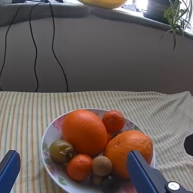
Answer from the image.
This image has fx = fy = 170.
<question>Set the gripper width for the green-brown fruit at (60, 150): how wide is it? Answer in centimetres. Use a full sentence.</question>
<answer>The estimated width of the green-brown fruit at (60, 150) is 3.3cm.</answer>
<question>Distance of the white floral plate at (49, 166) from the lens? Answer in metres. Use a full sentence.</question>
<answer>The z-distance from the camera to the white floral plate at (49, 166) is 0.211m.</answer>
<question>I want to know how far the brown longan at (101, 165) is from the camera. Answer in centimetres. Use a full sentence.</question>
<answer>The brown longan at (101, 165) is at a depth of 19.7cm.</answer>
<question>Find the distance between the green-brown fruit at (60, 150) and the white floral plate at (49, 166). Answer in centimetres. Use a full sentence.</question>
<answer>The white floral plate at (49, 166) lies at a distance from the green-brown fruit at (60, 150) of about 2.6cm.</answer>
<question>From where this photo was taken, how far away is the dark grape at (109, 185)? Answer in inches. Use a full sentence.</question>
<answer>The distance from the camera to the dark grape at (109, 185) is 7.6in.</answer>
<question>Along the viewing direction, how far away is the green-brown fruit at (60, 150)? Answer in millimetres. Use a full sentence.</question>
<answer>The range from the camera to the green-brown fruit at (60, 150) is 214mm.</answer>
